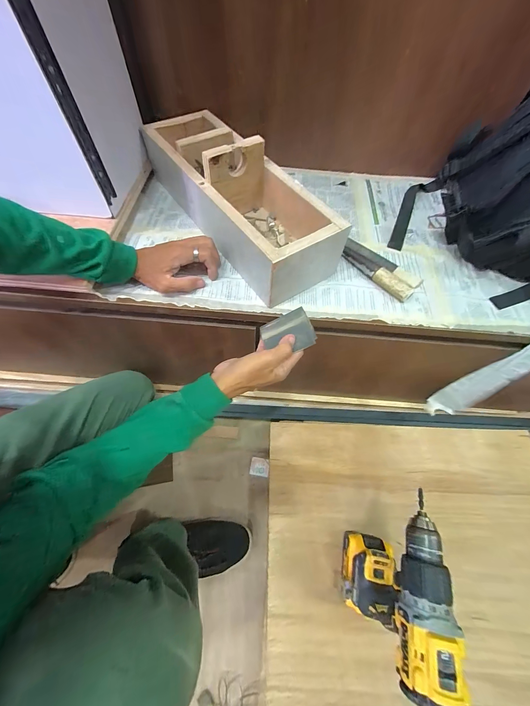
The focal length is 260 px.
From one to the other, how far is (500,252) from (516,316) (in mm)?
111

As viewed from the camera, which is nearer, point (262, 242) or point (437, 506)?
point (262, 242)

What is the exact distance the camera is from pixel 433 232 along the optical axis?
52.4 centimetres

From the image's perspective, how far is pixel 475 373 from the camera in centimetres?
49.0

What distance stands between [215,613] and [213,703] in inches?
4.70

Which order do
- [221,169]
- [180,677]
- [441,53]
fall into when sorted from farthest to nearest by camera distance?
[441,53] → [221,169] → [180,677]

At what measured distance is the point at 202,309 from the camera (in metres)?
0.41

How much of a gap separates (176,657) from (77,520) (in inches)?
7.41

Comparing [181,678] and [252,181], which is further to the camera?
[252,181]

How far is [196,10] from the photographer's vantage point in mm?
457

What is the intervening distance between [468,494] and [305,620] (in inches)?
16.65

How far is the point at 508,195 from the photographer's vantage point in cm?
41.4

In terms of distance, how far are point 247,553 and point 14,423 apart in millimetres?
514

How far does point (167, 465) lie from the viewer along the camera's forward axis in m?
0.65

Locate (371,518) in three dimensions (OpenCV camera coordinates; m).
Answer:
(0.225, 0.348, 0.555)

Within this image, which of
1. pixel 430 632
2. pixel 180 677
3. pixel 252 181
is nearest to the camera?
pixel 180 677

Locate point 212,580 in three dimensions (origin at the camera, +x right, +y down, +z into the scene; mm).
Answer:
(-109, 468, 542)

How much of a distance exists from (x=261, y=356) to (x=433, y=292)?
1.085 ft

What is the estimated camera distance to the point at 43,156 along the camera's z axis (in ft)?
1.35

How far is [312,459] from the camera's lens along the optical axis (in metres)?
0.60

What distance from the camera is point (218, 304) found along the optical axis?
0.42m

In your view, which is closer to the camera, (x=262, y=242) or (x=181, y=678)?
(x=181, y=678)

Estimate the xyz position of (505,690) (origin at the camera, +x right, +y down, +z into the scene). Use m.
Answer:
(0.400, 0.563, 0.438)
